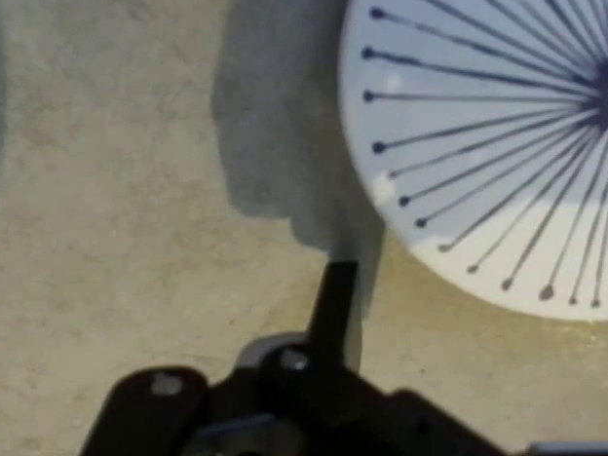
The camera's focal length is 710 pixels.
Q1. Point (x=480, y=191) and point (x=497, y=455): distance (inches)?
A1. 2.5 in

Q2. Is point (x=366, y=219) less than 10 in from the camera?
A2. Yes

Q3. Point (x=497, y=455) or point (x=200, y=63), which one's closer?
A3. Point (x=497, y=455)

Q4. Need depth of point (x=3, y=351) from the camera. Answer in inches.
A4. 7.3 in

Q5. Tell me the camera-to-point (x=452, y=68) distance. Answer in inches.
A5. 4.9 in

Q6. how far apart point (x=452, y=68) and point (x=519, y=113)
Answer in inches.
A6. 0.6 in

